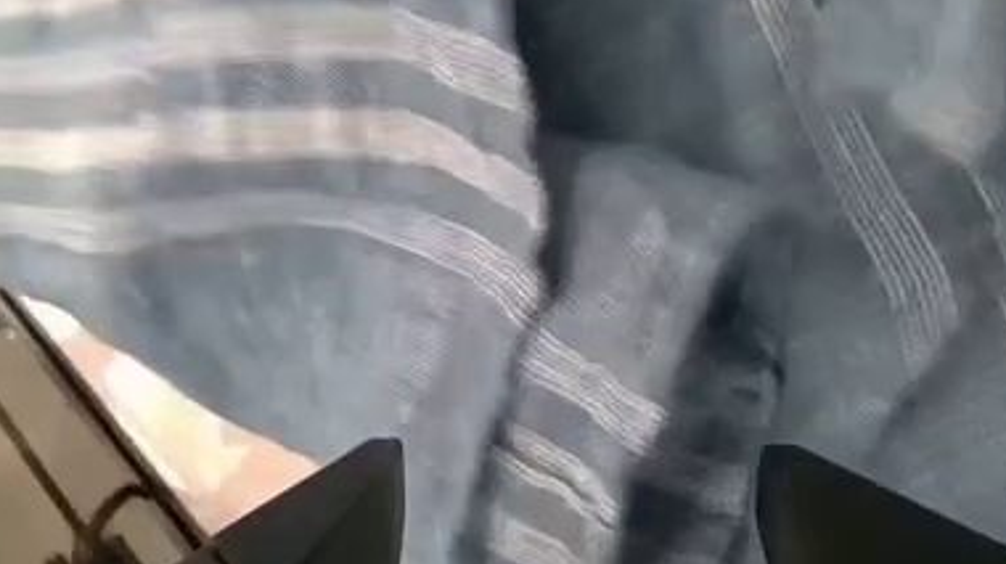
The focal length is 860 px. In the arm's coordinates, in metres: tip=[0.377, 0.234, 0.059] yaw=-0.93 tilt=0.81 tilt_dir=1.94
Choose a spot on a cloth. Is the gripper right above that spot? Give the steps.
Cloth: pixel (533, 218)
Going straight down, the gripper lands at: (617, 466)
Offset right in the picture ≈ -0.015 m
Offset up in the picture ≈ 0.032 m
Picture right, in the arm's axes = (cos(yaw), sin(yaw)) = (cos(-0.93), sin(-0.93)) = (0.598, -0.802)
Picture up, in the arm's axes = (-sin(yaw), cos(yaw)) = (0.802, 0.598)
Move = offset right × picture right + offset up × picture up = -0.015 × (0.598, -0.802) + 0.032 × (0.802, 0.598) = (0.017, 0.031) m
New position = tip + move = (0.377, 0.234) + (0.017, 0.031) = (0.394, 0.265) m
Distance to move = √(0.017² + 0.031²) = 0.035 m
Lined up (within 0.02 m)? 0.035 ≥ 0.02, so no
